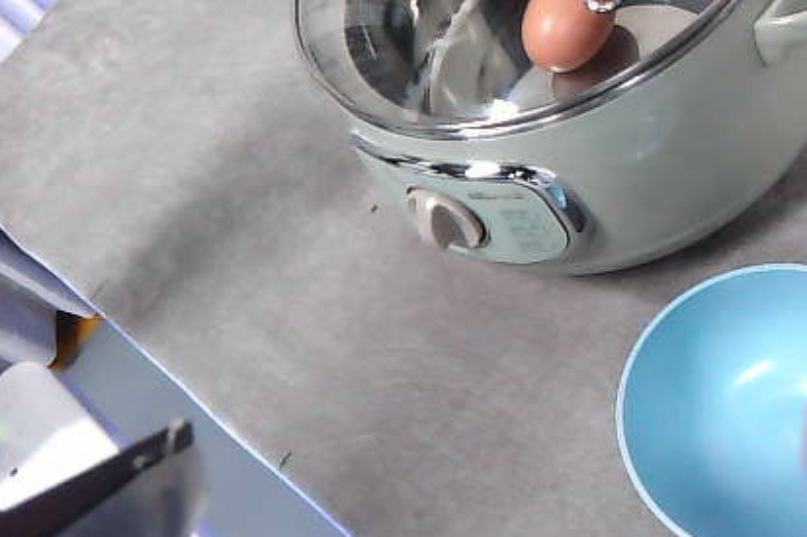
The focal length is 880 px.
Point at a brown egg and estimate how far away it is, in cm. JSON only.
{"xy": [569, 16], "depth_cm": 43.0}
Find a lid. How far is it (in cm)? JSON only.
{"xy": [440, 28], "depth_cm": 49.8}
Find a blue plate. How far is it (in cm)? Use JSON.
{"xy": [692, 399], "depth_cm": 38.0}
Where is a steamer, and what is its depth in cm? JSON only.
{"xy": [653, 184], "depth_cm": 36.8}
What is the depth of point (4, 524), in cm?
9.4
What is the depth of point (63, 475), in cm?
53.6
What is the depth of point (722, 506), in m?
0.355
